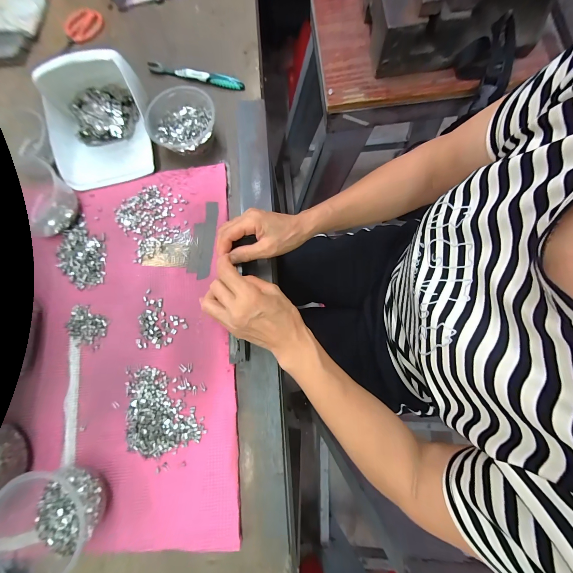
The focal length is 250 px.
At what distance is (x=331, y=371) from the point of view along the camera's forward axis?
276 millimetres

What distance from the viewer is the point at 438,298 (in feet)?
0.797

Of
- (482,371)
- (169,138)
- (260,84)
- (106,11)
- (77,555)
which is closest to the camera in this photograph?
(482,371)

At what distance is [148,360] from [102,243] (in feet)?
0.651

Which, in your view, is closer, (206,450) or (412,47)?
(206,450)

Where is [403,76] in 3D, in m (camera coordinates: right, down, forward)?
(0.218, -0.389, 0.460)

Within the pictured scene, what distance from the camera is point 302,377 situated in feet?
0.934

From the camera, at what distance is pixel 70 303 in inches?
14.57

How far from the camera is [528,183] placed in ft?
0.605

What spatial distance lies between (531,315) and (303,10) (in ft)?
4.357

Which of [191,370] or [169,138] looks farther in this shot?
[169,138]

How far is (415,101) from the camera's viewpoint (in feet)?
1.536

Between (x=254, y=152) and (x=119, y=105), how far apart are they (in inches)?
9.55

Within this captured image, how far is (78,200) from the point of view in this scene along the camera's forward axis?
15.80 inches

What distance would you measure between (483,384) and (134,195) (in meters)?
0.496

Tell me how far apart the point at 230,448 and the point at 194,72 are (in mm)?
606

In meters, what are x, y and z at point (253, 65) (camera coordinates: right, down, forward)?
(-0.060, -0.401, 0.448)

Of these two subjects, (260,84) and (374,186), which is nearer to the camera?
(374,186)

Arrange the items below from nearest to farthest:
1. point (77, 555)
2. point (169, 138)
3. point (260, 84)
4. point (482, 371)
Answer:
point (482, 371) < point (77, 555) < point (169, 138) < point (260, 84)

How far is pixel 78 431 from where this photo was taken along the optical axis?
1.100 feet

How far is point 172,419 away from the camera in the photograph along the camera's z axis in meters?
0.329

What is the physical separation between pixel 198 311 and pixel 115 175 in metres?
0.275

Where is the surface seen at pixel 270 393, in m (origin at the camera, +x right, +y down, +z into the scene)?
(-0.022, 0.147, 0.341)
